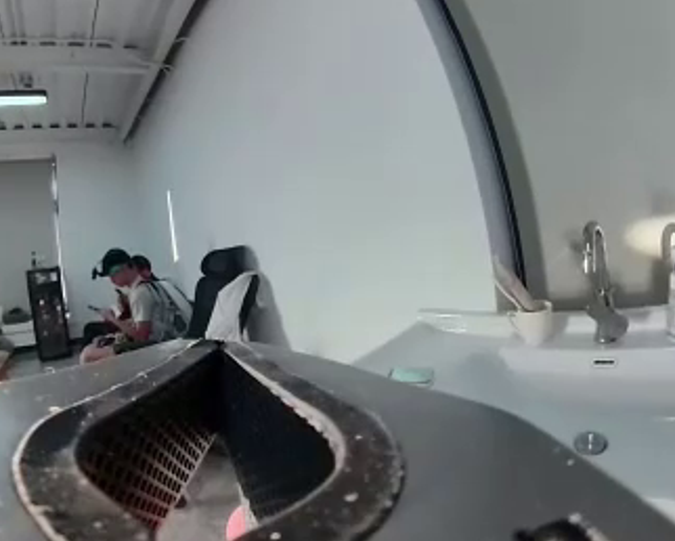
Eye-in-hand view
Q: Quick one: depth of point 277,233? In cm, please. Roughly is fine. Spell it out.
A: One hundred forty-six centimetres
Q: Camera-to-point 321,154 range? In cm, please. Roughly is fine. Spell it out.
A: One hundred sixteen centimetres
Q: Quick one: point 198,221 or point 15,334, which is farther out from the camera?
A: Point 15,334
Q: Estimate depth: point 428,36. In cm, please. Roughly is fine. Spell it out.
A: Seventy-seven centimetres
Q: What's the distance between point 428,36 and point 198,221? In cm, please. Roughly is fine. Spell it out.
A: One hundred eighty-four centimetres
